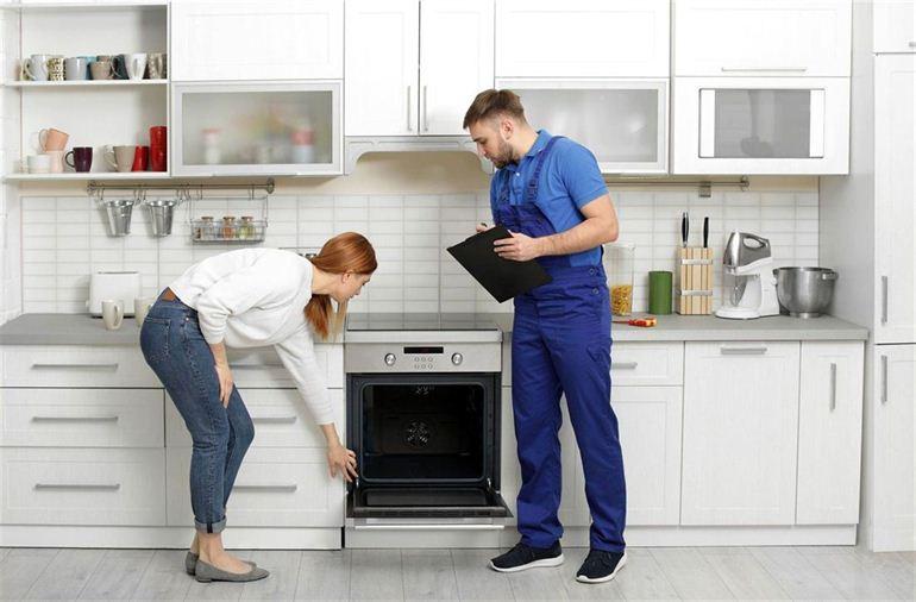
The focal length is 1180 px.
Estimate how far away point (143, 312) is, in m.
4.086
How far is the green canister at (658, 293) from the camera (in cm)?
443.0
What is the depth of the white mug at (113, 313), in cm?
397.5
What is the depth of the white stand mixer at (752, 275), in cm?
432.0
